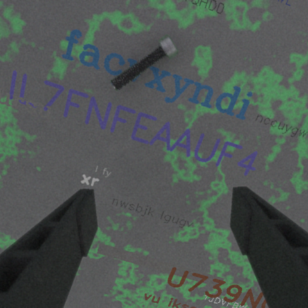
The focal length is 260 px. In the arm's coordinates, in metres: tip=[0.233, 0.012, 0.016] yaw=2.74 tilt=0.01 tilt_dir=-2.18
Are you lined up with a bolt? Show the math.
Bolt: at (139, 68)
Spot straight below the gripper: (162, 175)
Offset right in the picture ~ -0.008 m
Offset up in the picture ~ 0.053 m
Picture right, in the arm's axes = (cos(yaw), sin(yaw)) = (cos(2.74), sin(2.74)) = (-0.920, 0.391)
Picture up, in the arm's axes = (-sin(yaw), cos(yaw)) = (-0.391, -0.920)
Move = offset right * picture right + offset up * picture up = -0.008 * (-0.920, 0.391) + 0.053 * (-0.391, -0.920) = (-0.013, -0.052) m
Target = tip + move = (0.233, 0.012) + (-0.013, -0.052) = (0.220, -0.040) m
Distance to move = sqrt((-0.013)**2 + (-0.052)**2) = 0.054 m
Lined up (within 0.02 m)? 0.054 >= 0.02, so no
